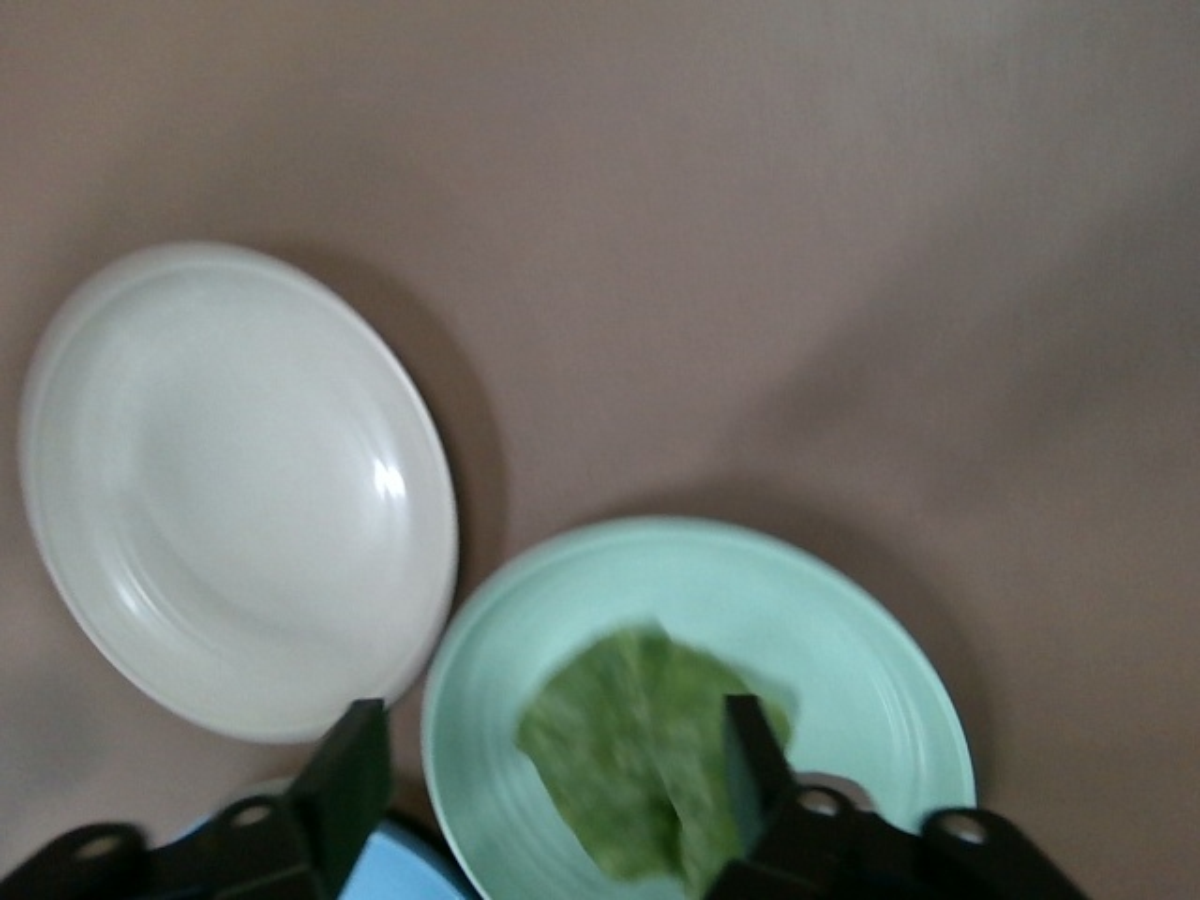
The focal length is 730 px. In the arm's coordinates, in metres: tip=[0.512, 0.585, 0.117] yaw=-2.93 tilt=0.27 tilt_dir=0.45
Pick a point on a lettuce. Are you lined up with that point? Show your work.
Lettuce: at (638, 750)
Spot straight below the gripper: (644, 572)
Gap right in the image ≈ 0.002 m
Gap up in the image ≈ -0.058 m
Image right, in the arm's axes = (cos(yaw), sin(yaw)) = (cos(-2.93), sin(-2.93)) = (-0.978, -0.210)
Image up, in the arm's axes = (-sin(yaw), cos(yaw)) = (0.210, -0.978)
Move = gap right · image right + gap up · image up = 0.002 · (-0.978, -0.210) + (-0.058) · (0.210, -0.978) = (-0.014, 0.056) m
Target = tip + move = (0.512, 0.585) + (-0.014, 0.056) = (0.498, 0.641) m
Length of the move = √((-0.014)² + 0.056²) = 0.058 m
Lined up (within 0.02 m)? 0.058 ≥ 0.02, so no
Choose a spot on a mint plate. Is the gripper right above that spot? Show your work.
Mint plate: at (837, 630)
Spot straight below the gripper: (644, 572)
Gap right in the image ≈ 0.066 m
Gap up in the image ≈ -0.015 m
Image right, in the arm's axes = (cos(yaw), sin(yaw)) = (cos(-2.93), sin(-2.93)) = (-0.978, -0.210)
Image up, in the arm's axes = (-sin(yaw), cos(yaw)) = (0.210, -0.978)
Move = gap right · image right + gap up · image up = 0.066 · (-0.978, -0.210) + (-0.015) · (0.210, -0.978) = (-0.068, 0.001) m
Target = tip + move = (0.512, 0.585) + (-0.068, 0.001) = (0.444, 0.586) m
Length of the move = √((-0.068)² + 0.001²) = 0.068 m
Lined up (within 0.02 m)? 0.068 ≥ 0.02, so no
